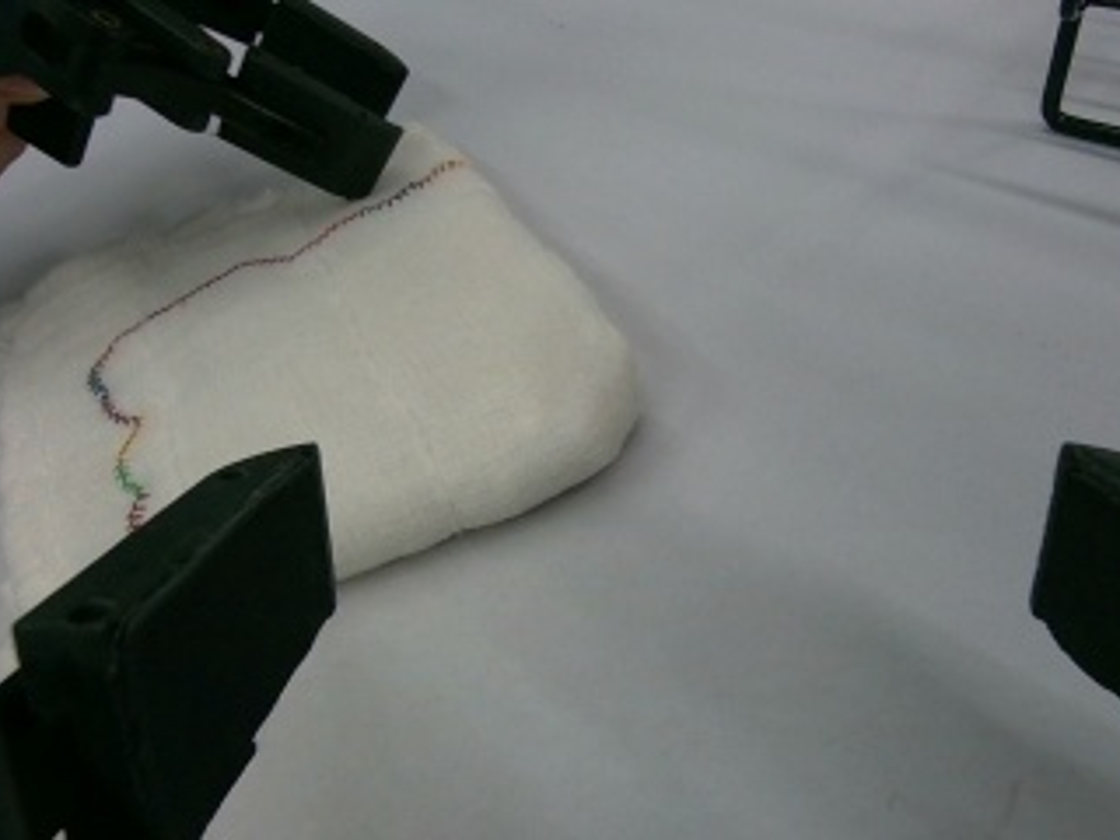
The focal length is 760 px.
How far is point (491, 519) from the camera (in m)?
0.16
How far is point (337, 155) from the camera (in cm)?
19.6
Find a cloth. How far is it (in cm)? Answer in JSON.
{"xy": [372, 327], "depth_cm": 18.3}
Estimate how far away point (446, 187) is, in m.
0.21
